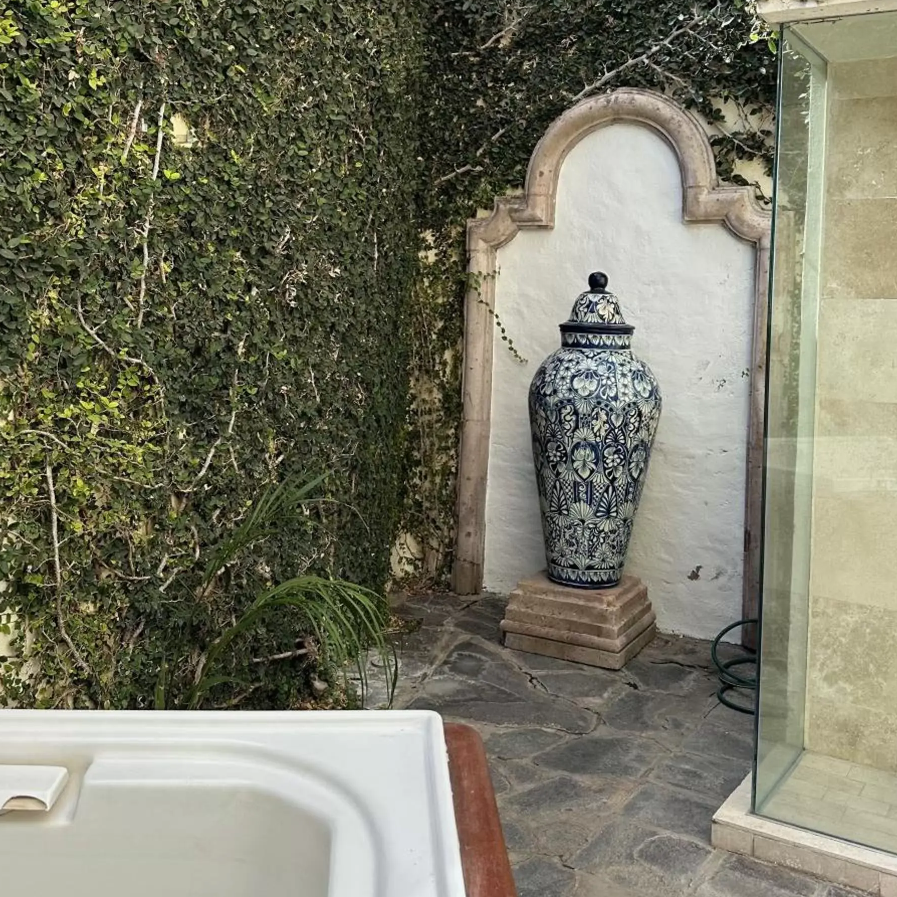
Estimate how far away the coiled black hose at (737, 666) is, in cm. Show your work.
Edges: (745, 616), (745, 715)
Real size: about 34.7 cm
Apparent size = 715 - 616 = 99 px
Focal length: about 1050 px
Depth = focal length * real size / apparent size = 1050 * 34.7 / 99 = 368.0 cm
